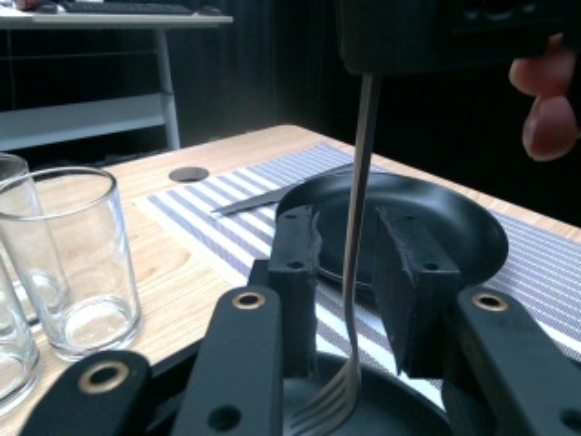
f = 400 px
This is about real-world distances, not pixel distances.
point (242, 307) → point (436, 333) length ... 1.5 inches
point (244, 120)–point (17, 362) distance ... 96.4 inches
lens-to-point (22, 396) distance ... 9.0 inches
point (436, 333) z-depth ... 3.1 inches
distance from camera to point (244, 120) ... 100.9 inches
3D dist point (22, 396) to point (269, 59) ... 100.6 inches
point (17, 362) camera range ... 8.7 inches
